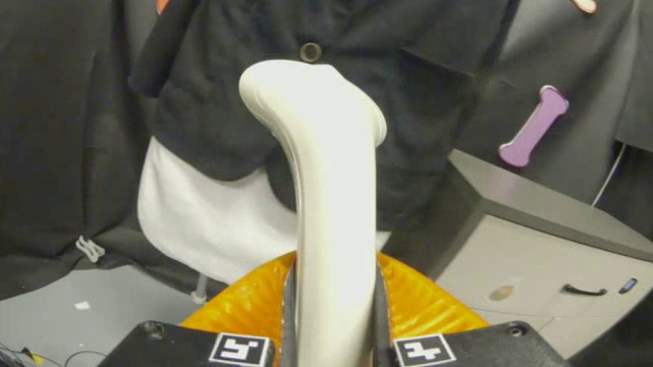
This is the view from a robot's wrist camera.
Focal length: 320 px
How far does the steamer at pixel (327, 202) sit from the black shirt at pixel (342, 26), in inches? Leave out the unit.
10.8

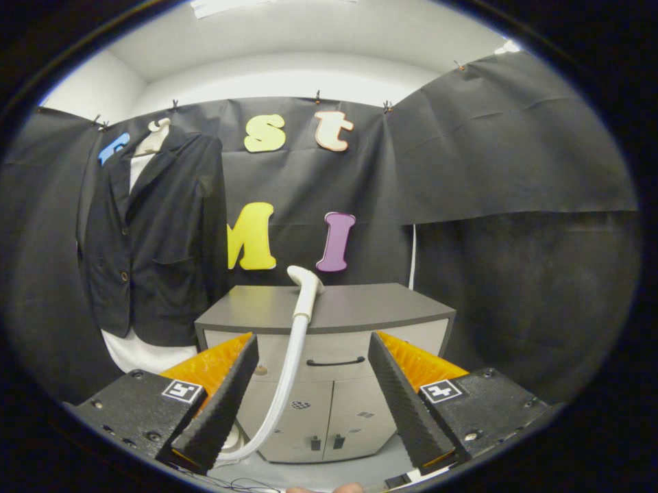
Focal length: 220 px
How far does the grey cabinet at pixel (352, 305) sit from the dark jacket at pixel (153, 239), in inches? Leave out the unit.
18.9

